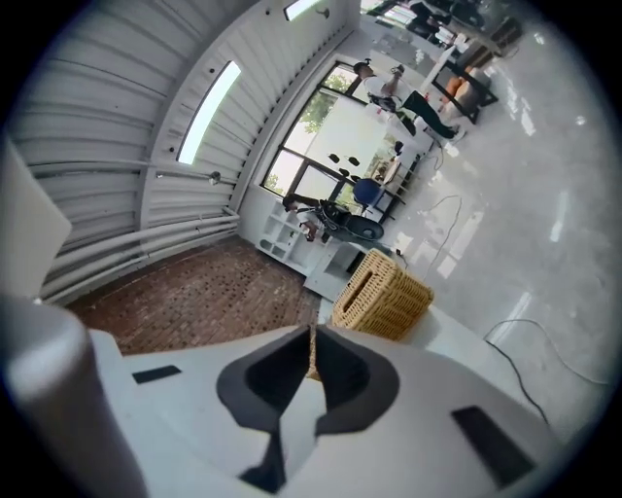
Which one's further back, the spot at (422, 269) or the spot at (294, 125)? The spot at (294, 125).
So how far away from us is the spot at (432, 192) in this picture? ~1.47 meters.
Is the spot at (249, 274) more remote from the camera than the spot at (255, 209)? No.
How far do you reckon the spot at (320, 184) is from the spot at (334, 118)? ~1.47 meters.
